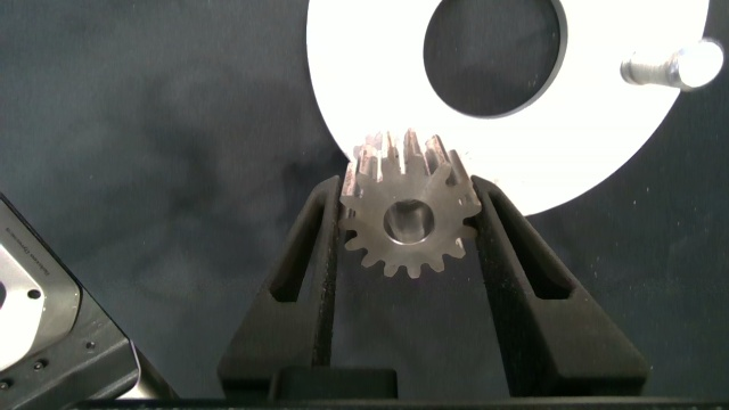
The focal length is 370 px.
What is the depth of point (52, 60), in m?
0.161
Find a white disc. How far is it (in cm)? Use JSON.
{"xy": [545, 149], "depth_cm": 14.6}
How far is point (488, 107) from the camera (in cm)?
14.9
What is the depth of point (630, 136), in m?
0.140
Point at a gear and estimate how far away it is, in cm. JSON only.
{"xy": [414, 222], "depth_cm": 11.7}
